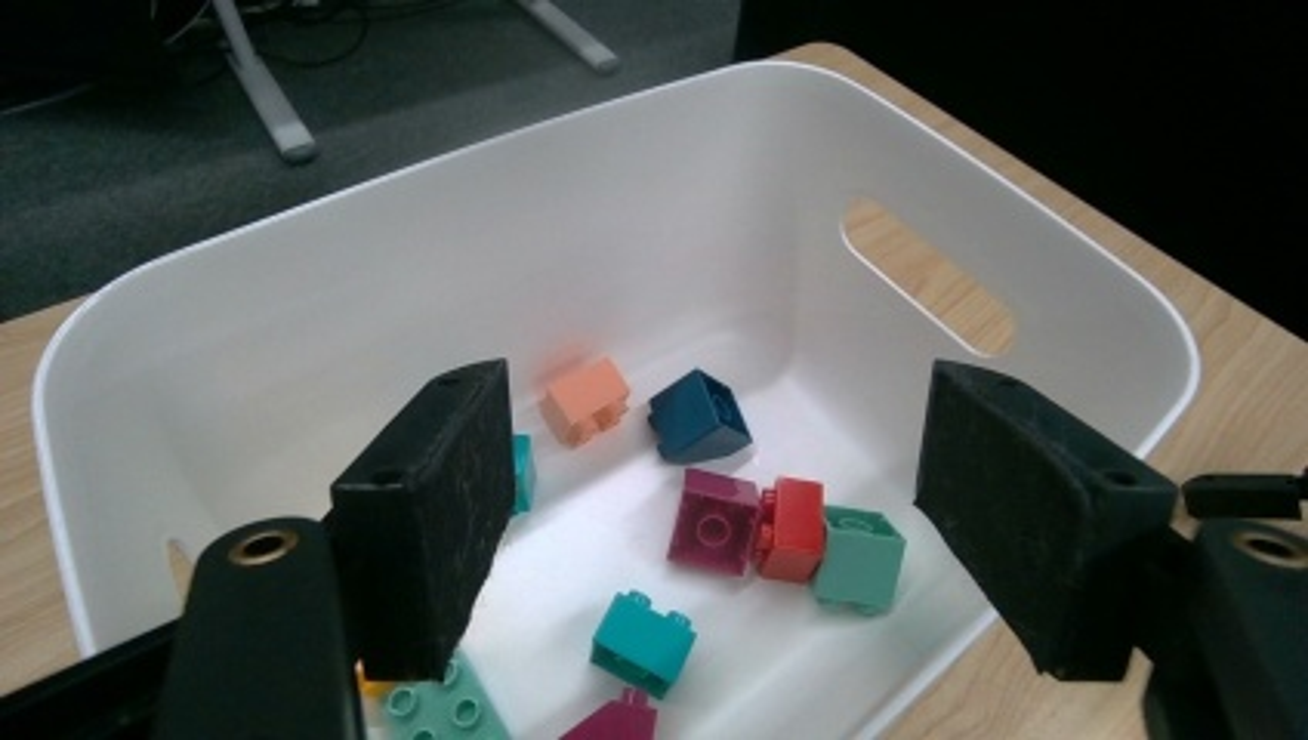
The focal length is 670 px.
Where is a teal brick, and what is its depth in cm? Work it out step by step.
Position in the image: (646, 642)
Edge pixels: (603, 623), (683, 663)
Size in pixels = √((683 - 603)² + (663 - 623)²) = 89 px
Real size ≈ 3.0 cm
Distance = focal length × real size / size in pixels = 670 × 3.0 / 89 = 22.6 cm
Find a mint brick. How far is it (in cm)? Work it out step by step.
Position in the image: (859, 559)
Edge pixels: (851, 609), (868, 512)
Size in pixels = √((868 - 851)² + (609 - 512)²) = 98 px
Real size ≈ 3.9 cm
Distance = focal length × real size / size in pixels = 670 × 3.9 / 98 = 26.7 cm
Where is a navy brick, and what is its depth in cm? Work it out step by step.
Position in the image: (698, 417)
Edge pixels: (677, 381), (711, 457)
Size in pixels = √((711 - 677)² + (457 - 381)²) = 83 px
Real size ≈ 3.7 cm
Distance = focal length × real size / size in pixels = 670 × 3.7 / 83 = 29.9 cm
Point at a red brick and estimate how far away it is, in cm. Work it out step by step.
Position in the image: (794, 525)
Edge pixels: (791, 479), (791, 581)
Size in pixels = 581 - 479 = 102 px
Real size ≈ 4.2 cm
Distance = focal length × real size / size in pixels = 670 × 4.2 / 102 = 27.6 cm
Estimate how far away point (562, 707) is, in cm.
24.3
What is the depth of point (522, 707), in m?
0.24
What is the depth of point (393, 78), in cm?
161.4
